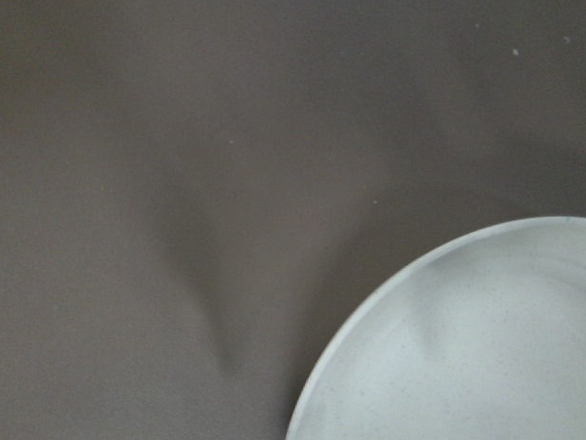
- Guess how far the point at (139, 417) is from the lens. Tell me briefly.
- Estimated at 6.8 inches.
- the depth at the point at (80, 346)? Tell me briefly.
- 6.6 inches or so.
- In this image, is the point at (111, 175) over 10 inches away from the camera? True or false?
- False.
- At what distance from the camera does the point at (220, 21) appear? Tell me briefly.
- I'd estimate 6.4 inches.
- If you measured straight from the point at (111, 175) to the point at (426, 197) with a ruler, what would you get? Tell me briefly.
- approx 4.9 inches
